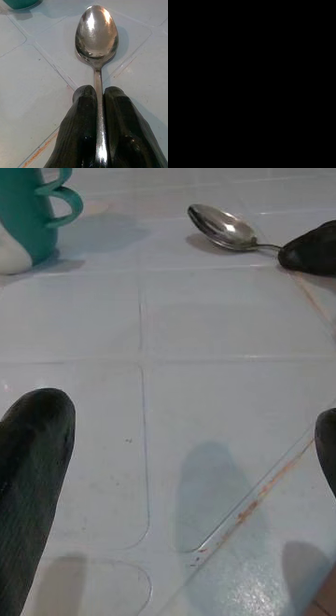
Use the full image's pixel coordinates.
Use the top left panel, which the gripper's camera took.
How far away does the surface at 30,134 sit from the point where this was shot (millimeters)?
95 mm

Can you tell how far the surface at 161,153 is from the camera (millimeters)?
60 mm

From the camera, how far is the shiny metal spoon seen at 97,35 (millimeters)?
129 mm

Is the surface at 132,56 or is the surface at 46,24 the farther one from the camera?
the surface at 46,24

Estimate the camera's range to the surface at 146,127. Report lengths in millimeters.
68 mm

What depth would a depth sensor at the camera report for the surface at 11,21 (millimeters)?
193 mm

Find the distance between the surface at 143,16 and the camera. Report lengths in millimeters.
161 mm

